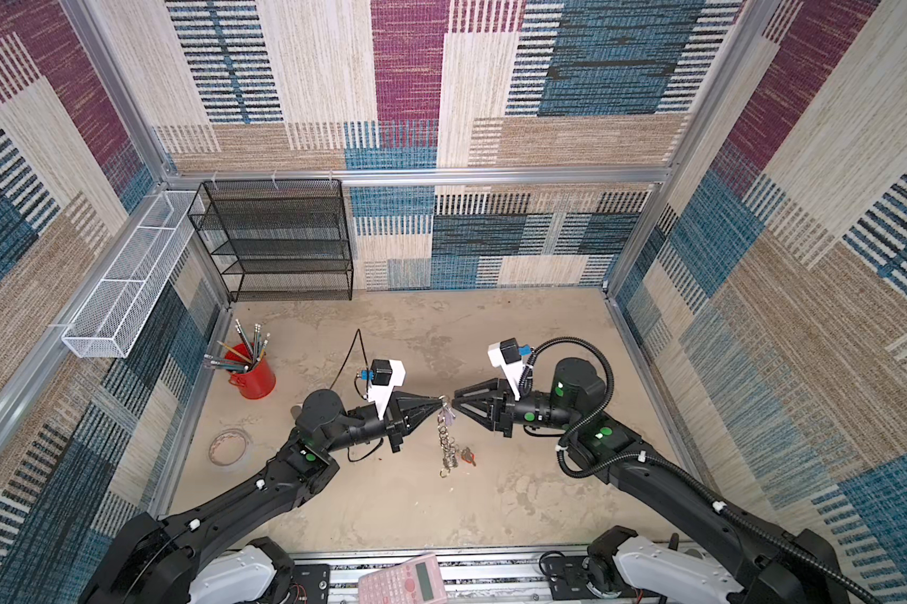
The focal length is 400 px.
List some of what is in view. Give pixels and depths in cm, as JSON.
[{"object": "red pencil cup", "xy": [253, 374], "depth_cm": 94.1}, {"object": "black wire mesh shelf", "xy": [269, 241], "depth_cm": 111.8}, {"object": "pink calculator", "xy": [407, 588], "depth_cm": 73.7}, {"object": "tape roll", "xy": [227, 447], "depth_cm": 93.1}, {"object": "white wire mesh basket", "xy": [104, 327], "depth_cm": 71.1}]
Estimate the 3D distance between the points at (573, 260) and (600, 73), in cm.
50.6
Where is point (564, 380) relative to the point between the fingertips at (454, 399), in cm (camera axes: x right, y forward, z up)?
14.4, -11.6, 4.8
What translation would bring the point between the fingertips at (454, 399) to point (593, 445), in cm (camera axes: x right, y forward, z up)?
18.3, -12.2, -4.5
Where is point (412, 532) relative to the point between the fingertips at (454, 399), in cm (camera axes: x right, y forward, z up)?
-6.9, 11.7, -28.8
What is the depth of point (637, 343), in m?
1.159
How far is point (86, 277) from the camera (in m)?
0.721
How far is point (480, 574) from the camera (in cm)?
78.3
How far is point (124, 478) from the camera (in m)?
0.817
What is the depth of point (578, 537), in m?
0.813
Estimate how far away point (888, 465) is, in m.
0.558
